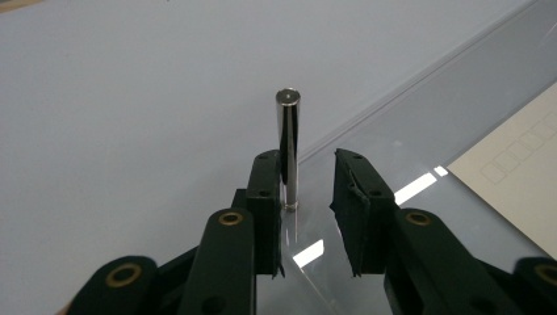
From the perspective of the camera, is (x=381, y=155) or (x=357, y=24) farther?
(x=357, y=24)

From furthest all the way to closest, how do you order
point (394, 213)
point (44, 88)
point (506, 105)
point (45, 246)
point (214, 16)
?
point (214, 16) → point (44, 88) → point (506, 105) → point (45, 246) → point (394, 213)

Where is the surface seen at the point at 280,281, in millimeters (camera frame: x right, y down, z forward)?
(1, 49, 113)

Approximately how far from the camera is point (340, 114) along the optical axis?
155 mm

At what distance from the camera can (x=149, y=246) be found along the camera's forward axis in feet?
0.40

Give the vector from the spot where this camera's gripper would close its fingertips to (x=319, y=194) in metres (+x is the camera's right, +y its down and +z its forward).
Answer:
(0.009, 0.010, 0.018)

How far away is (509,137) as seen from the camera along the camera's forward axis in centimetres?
14.2

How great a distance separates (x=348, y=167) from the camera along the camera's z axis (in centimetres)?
9.1

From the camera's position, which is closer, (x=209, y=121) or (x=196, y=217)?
(x=196, y=217)

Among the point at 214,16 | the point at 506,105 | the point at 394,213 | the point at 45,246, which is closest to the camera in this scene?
the point at 394,213

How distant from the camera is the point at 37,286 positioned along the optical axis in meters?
0.12

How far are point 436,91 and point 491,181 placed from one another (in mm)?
59

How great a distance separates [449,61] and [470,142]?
2.42 inches

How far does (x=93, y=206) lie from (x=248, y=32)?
0.14m

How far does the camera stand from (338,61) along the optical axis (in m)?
0.18

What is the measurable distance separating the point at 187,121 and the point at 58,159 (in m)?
0.07

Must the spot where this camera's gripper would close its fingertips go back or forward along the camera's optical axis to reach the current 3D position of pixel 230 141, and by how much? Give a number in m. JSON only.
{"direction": "forward", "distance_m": 0.036}

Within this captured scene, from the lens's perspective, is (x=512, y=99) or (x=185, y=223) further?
(x=512, y=99)

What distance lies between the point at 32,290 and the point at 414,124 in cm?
18.9

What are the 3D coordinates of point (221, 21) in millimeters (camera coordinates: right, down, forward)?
(-42, -99, 207)

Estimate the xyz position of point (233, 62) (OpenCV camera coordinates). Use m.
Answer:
(-0.029, -0.061, 0.183)

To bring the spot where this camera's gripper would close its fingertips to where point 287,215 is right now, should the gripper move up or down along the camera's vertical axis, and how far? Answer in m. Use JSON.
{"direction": "down", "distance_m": 0.018}

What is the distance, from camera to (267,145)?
0.484 feet

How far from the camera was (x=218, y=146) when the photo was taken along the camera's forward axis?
0.15 metres

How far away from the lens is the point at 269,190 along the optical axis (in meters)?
0.08

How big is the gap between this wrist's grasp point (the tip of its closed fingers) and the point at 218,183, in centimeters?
4.5

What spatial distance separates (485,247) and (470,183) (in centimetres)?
2.9
